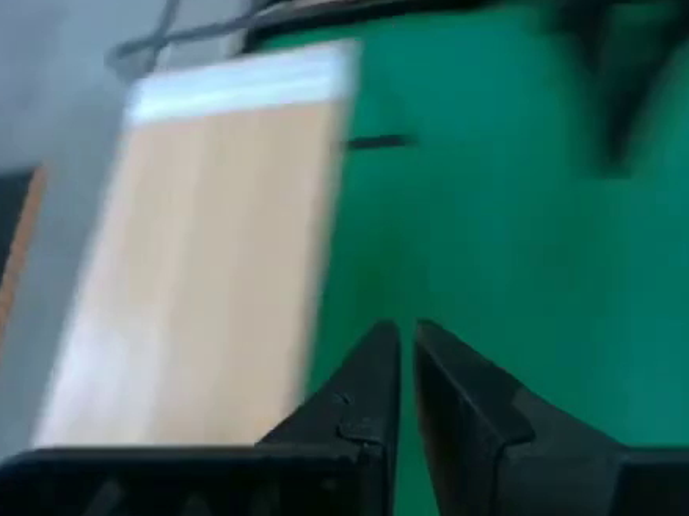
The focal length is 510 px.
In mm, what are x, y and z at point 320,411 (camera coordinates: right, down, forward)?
(-3, 20, 66)

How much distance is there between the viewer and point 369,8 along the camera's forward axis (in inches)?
21.11

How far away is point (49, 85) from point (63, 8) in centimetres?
38.0

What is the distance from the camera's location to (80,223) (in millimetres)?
1659

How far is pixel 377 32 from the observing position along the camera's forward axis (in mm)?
534

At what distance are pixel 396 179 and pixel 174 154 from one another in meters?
0.197

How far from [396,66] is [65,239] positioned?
1507 mm

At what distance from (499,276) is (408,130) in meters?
0.169

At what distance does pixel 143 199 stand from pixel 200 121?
74 mm

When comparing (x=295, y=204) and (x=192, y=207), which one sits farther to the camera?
(x=192, y=207)

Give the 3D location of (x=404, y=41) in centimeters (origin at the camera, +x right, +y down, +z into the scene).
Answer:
(6.1, -22.3, 51.8)

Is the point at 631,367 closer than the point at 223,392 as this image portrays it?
No

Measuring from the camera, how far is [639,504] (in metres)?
0.035

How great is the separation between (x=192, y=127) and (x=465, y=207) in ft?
0.767

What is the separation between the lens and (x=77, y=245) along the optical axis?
1641mm

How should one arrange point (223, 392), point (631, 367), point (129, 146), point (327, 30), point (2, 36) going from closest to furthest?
point (223, 392) → point (631, 367) → point (129, 146) → point (327, 30) → point (2, 36)

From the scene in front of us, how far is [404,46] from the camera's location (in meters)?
0.516

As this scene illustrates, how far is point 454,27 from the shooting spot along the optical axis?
49.9 centimetres

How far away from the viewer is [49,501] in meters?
0.036

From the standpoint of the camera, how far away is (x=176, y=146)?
393 mm

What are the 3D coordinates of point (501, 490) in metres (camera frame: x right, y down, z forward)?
(0.017, 0.026, 0.055)

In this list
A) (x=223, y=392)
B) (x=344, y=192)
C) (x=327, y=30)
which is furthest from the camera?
(x=327, y=30)
